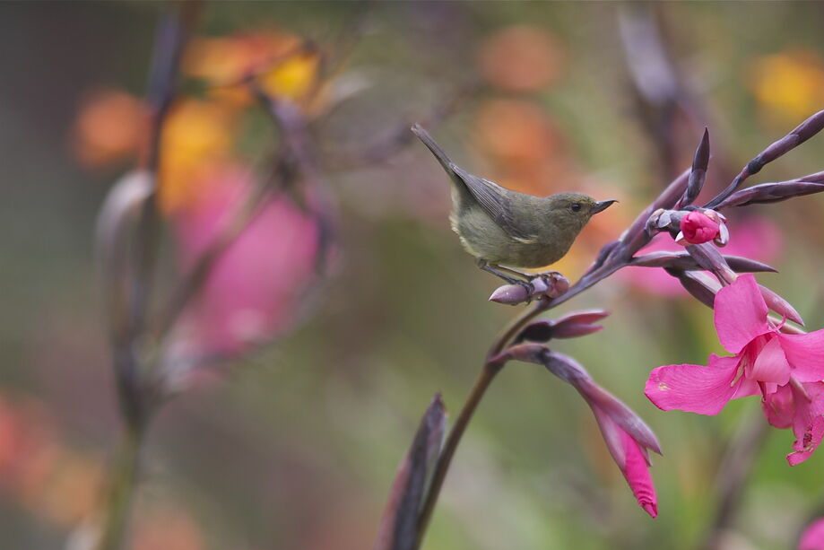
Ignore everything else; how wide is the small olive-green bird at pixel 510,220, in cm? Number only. 3.7
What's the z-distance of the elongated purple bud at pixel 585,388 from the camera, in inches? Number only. 21.7
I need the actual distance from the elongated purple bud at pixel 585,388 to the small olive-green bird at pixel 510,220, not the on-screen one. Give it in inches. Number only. 3.3
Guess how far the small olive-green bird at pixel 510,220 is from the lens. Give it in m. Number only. 0.580
